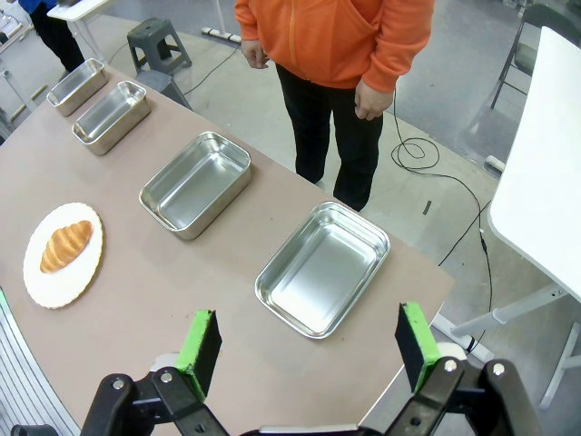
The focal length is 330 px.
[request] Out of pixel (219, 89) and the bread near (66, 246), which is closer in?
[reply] the bread near (66, 246)
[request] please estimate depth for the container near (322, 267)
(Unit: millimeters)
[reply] Estimated at 504 mm.
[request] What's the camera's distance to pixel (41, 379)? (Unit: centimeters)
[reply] Its depth is about 56.0 cm.
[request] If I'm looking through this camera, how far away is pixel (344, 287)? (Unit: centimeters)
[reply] Depth: 48.7 cm.
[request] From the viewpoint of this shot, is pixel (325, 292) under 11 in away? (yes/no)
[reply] no
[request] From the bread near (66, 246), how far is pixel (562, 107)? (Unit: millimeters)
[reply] Approximately 1233 mm.
